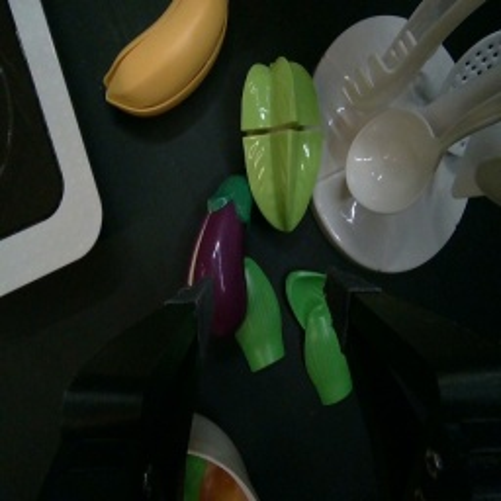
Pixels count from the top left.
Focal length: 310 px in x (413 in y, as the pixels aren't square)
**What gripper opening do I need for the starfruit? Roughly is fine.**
I'd say 5 centimeters.

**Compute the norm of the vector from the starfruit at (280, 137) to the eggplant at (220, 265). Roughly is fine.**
My estimate is 6 centimeters.

